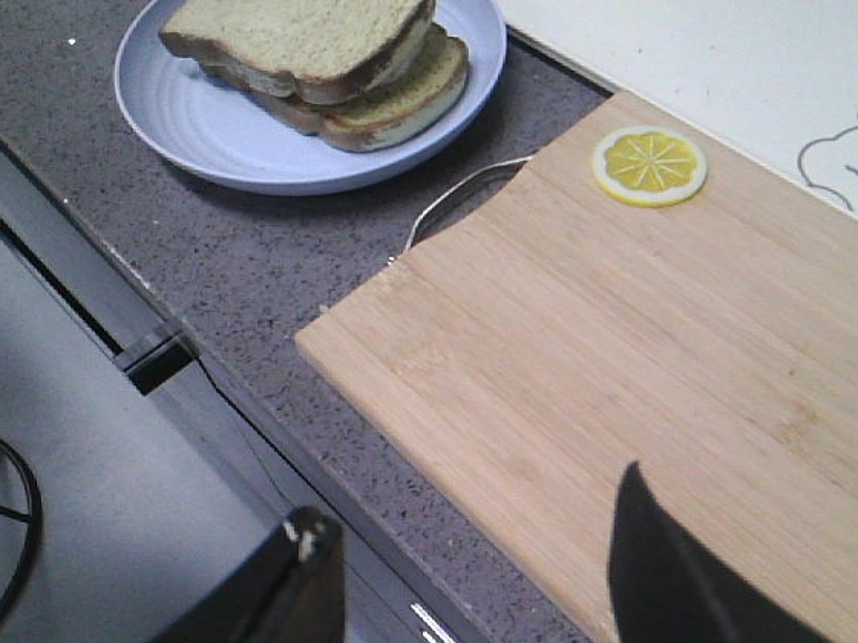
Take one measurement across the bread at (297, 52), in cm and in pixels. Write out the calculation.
Real size: about 14.8 cm
Edges: (172, 52), (417, 52)
Size in pixels = 417 - 172 = 245 px
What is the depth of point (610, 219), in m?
0.379
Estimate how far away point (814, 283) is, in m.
0.353
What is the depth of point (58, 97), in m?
0.469
